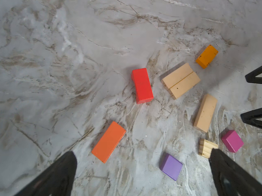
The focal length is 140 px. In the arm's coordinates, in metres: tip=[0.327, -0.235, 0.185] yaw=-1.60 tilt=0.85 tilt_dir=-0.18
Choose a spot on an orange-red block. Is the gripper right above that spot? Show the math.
Orange-red block: at (108, 141)
Spot straight below the gripper: (126, 146)
Gap right in the image ≈ -0.032 m
Gap up in the image ≈ 0.009 m
Image right, in the arm's axes = (cos(yaw), sin(yaw)) = (cos(-1.60), sin(-1.60)) = (-0.029, -1.000)
Image up, in the arm's axes = (-sin(yaw), cos(yaw)) = (1.000, -0.029)
Move = gap right · image right + gap up · image up = -0.032 · (-0.029, -1.000) + 0.009 · (1.000, -0.029) = (0.010, 0.032) m
Target = tip + move = (0.327, -0.235) + (0.010, 0.032) = (0.337, -0.203) m
Distance to move = √(0.010² + 0.032²) = 0.034 m
Lined up (within 0.02 m)? 0.034 ≥ 0.02, so no
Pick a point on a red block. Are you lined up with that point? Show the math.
Red block: at (142, 86)
Spot straight below the gripper: (126, 146)
Gap right in the image ≈ 0.024 m
Gap up in the image ≈ 0.102 m
Image right, in the arm's axes = (cos(yaw), sin(yaw)) = (cos(-1.60), sin(-1.60)) = (-0.029, -1.000)
Image up, in the arm's axes = (-sin(yaw), cos(yaw)) = (1.000, -0.029)
Move = gap right · image right + gap up · image up = 0.024 · (-0.029, -1.000) + 0.102 · (1.000, -0.029) = (0.101, -0.027) m
Target = tip + move = (0.327, -0.235) + (0.101, -0.027) = (0.428, -0.262) m
Distance to move = √(0.101² + (-0.027)²) = 0.105 m
Lined up (within 0.02 m)? 0.105 ≥ 0.02, so no
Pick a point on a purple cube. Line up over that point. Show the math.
Purple cube: at (171, 166)
Spot straight below the gripper: (126, 146)
Gap right in the image ≈ 0.079 m
Gap up in the image ≈ -0.030 m
Image right, in the arm's axes = (cos(yaw), sin(yaw)) = (cos(-1.60), sin(-1.60)) = (-0.029, -1.000)
Image up, in the arm's axes = (-sin(yaw), cos(yaw)) = (1.000, -0.029)
Move = gap right · image right + gap up · image up = 0.079 · (-0.029, -1.000) + (-0.030) · (1.000, -0.029) = (-0.032, -0.078) m
Target = tip + move = (0.327, -0.235) + (-0.032, -0.078) = (0.295, -0.313) m
Distance to move = √((-0.032)² + (-0.078)²) = 0.084 m
Lined up before the move (within 0.02 m)? 0.084 ≥ 0.02, so no
